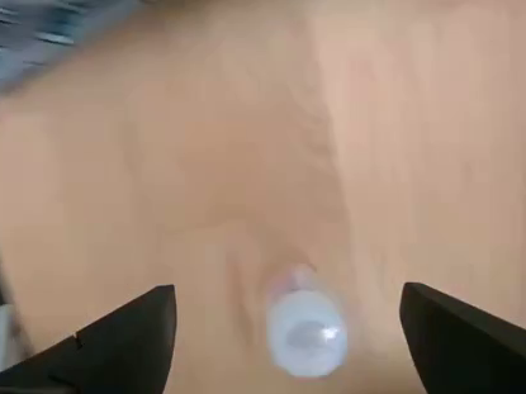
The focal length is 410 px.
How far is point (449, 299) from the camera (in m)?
0.09
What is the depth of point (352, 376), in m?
0.23
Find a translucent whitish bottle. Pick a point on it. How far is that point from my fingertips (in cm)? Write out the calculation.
Where the fingertips would meet: pixel (290, 304), depth ≈ 10.9 cm
Translucent whitish bottle: pixel (306, 331), depth ≈ 22.4 cm
Forward = object depth − fingertip depth = 22.4 − 10.9 = 11.5 cm
Right of the fingertips ≈ 2.0 cm
Down from the fingertips ≈ 3.4 cm
Distance = √(forward² + right² + down²) = √(11.5² + 2.0² + 3.4²) = 12.2 cm
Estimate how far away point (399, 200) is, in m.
0.21
